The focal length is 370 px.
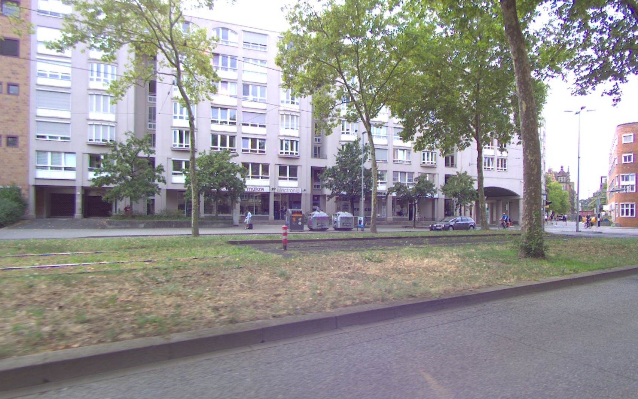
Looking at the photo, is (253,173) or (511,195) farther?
(511,195)

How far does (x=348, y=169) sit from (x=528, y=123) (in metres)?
26.7

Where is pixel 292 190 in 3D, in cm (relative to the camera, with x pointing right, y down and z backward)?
(-308, -98, -4275)

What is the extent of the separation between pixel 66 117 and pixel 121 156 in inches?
350

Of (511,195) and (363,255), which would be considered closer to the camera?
(363,255)

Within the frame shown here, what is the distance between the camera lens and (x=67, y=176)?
33.7 metres

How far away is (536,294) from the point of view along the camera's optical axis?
263 inches

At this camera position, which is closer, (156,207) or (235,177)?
(235,177)

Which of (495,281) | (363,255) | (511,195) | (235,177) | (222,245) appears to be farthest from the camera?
(511,195)

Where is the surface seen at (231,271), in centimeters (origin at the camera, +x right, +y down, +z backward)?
(-170, 135, -709)

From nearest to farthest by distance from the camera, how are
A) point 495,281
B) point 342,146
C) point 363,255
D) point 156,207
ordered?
point 495,281 → point 363,255 → point 156,207 → point 342,146

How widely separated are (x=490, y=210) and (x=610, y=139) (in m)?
30.0

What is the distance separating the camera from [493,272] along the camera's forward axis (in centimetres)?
774

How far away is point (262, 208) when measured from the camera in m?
45.7

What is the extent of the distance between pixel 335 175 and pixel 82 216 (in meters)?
23.9

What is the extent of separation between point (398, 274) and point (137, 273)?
196 inches

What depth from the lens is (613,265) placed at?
30.5ft

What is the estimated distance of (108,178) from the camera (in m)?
30.7

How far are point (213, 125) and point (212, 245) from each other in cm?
2794

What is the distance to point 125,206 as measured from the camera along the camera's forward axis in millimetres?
34723

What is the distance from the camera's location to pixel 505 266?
8462 mm

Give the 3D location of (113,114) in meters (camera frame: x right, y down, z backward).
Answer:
(-19.48, -7.74, -35.07)

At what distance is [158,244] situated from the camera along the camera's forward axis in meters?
13.4
